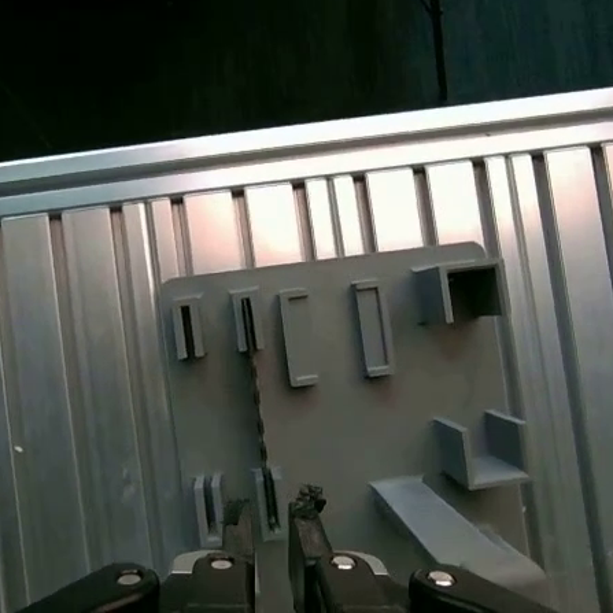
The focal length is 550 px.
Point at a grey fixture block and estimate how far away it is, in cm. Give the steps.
Location: (499, 465)
Opposite edges: (439, 457), (523, 444)
Size in pixels = √((523 − 439)² + (457 − 444)²) = 85 px
Physical size ≈ 4.8 cm
Distance from the camera = focal length × physical size / size in pixels = 550 × 4.8 / 85 = 31.1 cm
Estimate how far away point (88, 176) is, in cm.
35.1
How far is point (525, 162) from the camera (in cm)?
35.4
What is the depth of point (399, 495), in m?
0.31
